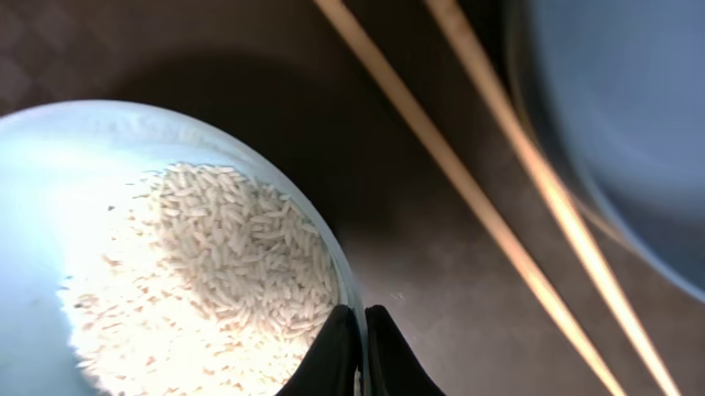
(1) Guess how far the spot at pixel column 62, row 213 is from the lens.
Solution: 12.1 centimetres
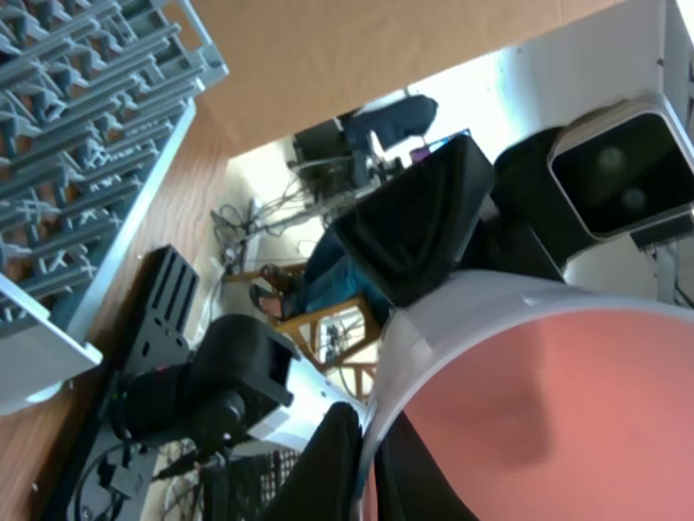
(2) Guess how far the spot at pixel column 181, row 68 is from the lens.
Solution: 62.2 centimetres
